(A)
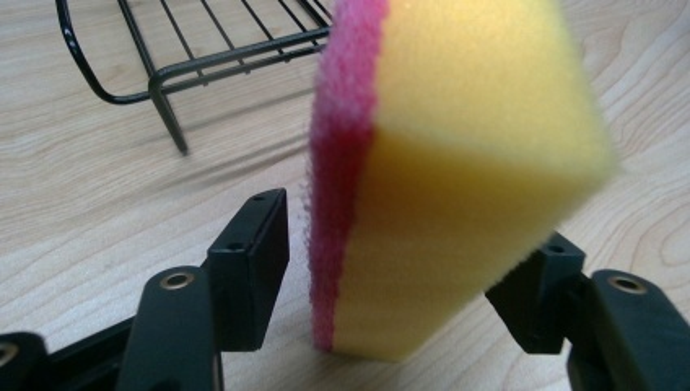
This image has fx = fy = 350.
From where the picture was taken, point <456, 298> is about sixty-three millimetres away.
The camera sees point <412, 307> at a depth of sixty-eight millimetres.
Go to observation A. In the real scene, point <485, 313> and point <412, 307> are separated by eighty-one millimetres, point to point.
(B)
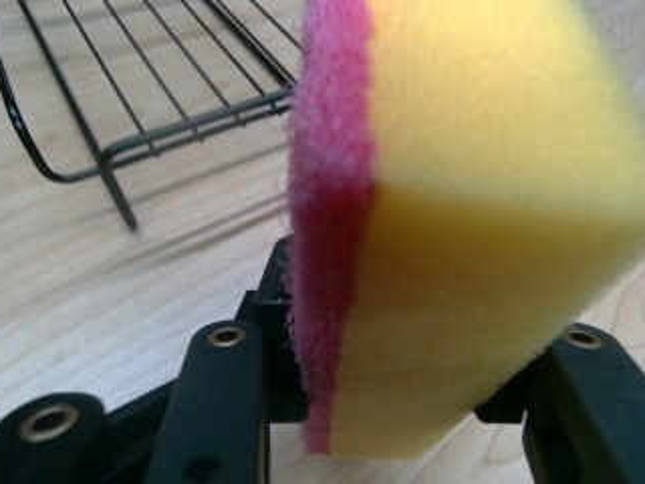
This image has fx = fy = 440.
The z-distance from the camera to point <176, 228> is one hundred eighty-eight millimetres.
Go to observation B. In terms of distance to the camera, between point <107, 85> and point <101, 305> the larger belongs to point <107, 85>.
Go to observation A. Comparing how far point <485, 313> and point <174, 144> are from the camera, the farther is point <174, 144>.
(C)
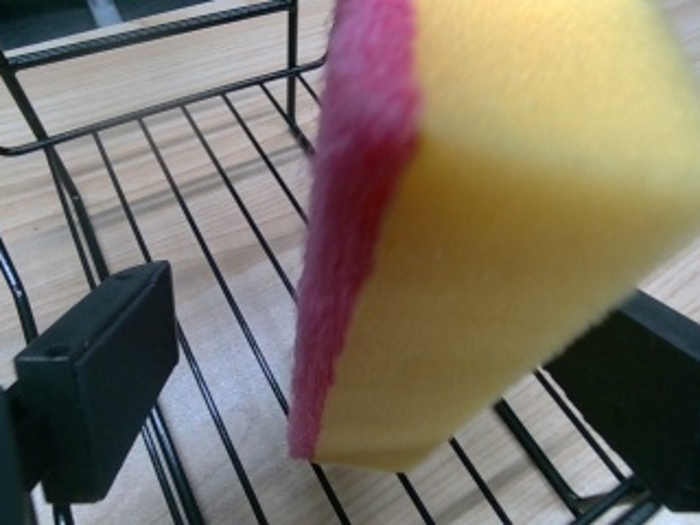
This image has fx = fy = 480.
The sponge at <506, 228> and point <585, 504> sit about one hundred fifty-eight millimetres from each other.
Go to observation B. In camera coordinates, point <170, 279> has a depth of one hundred seventy-three millimetres.
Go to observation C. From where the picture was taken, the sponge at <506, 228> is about thirty-seven millimetres away.
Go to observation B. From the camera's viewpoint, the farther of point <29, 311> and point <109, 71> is point <109, 71>.
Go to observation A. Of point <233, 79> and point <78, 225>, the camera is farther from point <233, 79>.
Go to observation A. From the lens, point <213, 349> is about fifty millimetres away.
